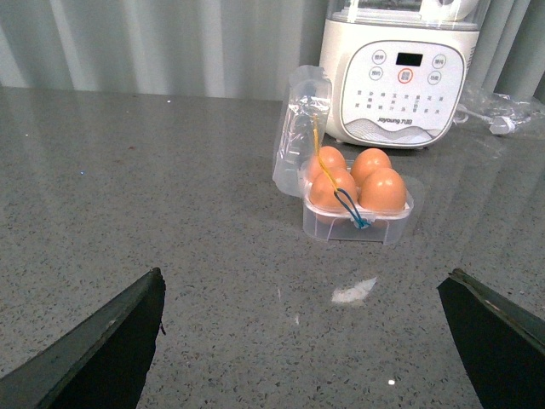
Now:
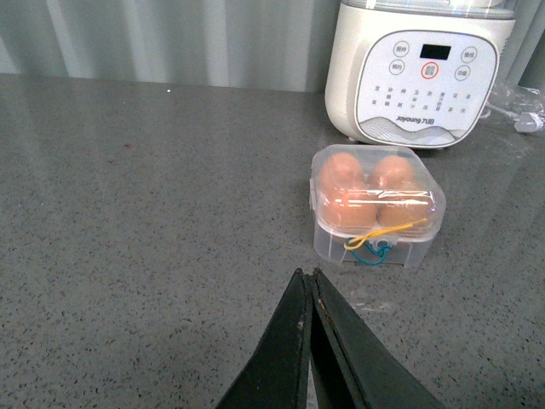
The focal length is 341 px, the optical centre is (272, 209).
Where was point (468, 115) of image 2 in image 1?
[442, 116]
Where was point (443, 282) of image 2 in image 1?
[417, 256]
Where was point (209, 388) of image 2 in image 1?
[210, 337]
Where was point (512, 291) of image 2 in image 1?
[478, 262]
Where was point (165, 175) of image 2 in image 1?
[168, 172]
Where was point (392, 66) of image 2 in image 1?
[371, 72]
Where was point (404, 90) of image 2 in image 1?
[383, 94]
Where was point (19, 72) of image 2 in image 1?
[27, 85]
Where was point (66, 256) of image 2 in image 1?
[81, 238]
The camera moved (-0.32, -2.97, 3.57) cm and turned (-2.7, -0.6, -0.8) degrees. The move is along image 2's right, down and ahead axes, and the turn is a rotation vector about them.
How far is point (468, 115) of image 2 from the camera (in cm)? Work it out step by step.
In image 1: (442, 116)
Lens distortion: small
Without the rotation = (442, 116) rotated by (2.7, 0.6, 0.8) degrees = (450, 100)
Disparity in x = 450 - 468 = -18 px
Pixels from centre = 450 - 272 = 178 px
Depth = (focal length * move right - pixels from centre * move ahead) / disparity = (341 * (-0.32) - 178 * 3.57) / (-18) = (-109.12 - 635.46) / (-18) = -744.58 / (-18) = 41.4 cm
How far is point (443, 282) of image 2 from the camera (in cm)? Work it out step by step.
In image 1: (417, 256)
Lens distortion: small
Without the rotation = (417, 256) rotated by (2.7, 0.6, 0.8) degrees = (420, 242)
Disparity in y = 242 - 282 = -40 px
Pixels from centre = 242 - 209 = 33 px
Depth = (focal length * move down - pixels from centre * move ahead) / disparity = (341 * (-2.97) - 33 * 3.57) / (-40) = (-1012.77 - 117.81) / (-40) = -1130.58 / (-40) = 28.3 cm
